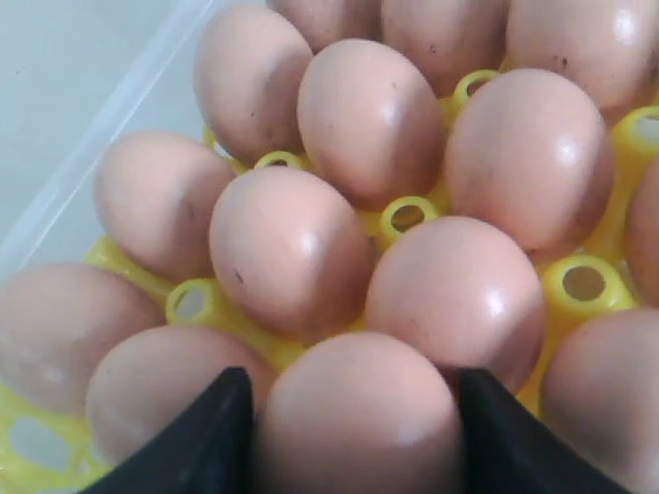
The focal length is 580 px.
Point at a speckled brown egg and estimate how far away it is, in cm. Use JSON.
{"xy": [160, 182], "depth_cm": 16.5}
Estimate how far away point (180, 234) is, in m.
0.168
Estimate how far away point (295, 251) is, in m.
0.143
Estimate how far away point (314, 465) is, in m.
0.090
